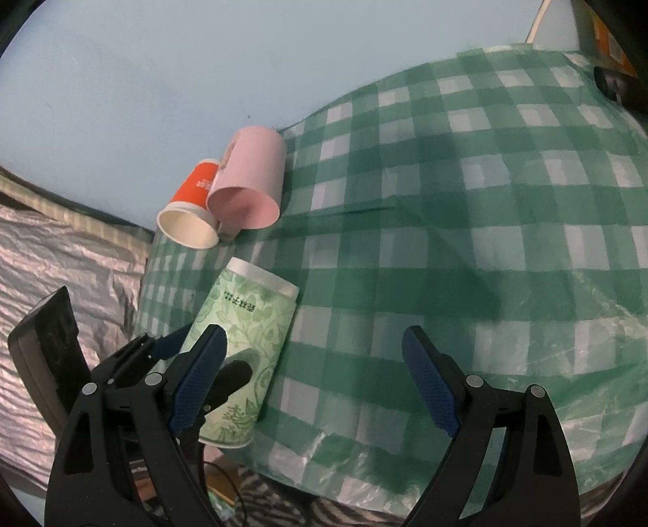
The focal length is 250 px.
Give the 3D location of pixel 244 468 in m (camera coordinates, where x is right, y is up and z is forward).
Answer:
(-0.068, -0.200, 0.176)

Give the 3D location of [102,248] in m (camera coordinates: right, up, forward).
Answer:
(-0.624, 0.043, 0.541)

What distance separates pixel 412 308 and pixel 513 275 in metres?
0.068

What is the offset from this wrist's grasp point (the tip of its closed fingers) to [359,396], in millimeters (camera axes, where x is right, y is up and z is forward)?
(29, -51, 18)

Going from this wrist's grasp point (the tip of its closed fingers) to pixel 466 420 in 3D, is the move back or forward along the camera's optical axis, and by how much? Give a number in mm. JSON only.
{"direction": "back", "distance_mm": 77}

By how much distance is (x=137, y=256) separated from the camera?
608 millimetres

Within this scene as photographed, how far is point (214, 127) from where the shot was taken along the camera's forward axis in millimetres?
308

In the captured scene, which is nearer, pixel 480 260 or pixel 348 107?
pixel 480 260

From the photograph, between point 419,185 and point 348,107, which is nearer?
point 419,185

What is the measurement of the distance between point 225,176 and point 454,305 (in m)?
0.206

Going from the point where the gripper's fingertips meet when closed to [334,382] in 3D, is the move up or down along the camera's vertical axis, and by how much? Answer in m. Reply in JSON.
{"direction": "down", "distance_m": 0.047}

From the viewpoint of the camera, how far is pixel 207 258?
0.317 metres

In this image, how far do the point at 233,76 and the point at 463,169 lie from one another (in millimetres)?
271

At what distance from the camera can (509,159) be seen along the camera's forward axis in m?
0.128

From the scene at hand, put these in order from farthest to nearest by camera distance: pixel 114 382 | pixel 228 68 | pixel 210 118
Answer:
pixel 210 118
pixel 228 68
pixel 114 382

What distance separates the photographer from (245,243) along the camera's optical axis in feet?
0.897

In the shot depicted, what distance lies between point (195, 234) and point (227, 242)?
6.8 cm

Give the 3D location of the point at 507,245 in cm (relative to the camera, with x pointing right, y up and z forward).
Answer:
(11.8, 1.1, 11.9)

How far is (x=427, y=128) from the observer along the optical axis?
0.178 meters

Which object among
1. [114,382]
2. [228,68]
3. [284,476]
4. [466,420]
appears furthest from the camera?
[228,68]

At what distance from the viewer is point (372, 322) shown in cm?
16.0

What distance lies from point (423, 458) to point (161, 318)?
42.0 cm

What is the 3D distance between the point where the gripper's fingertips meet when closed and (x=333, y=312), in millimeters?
53

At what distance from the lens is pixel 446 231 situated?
0.147 metres

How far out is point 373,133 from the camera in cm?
21.3

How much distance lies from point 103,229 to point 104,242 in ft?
0.146

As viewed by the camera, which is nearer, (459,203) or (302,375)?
(459,203)
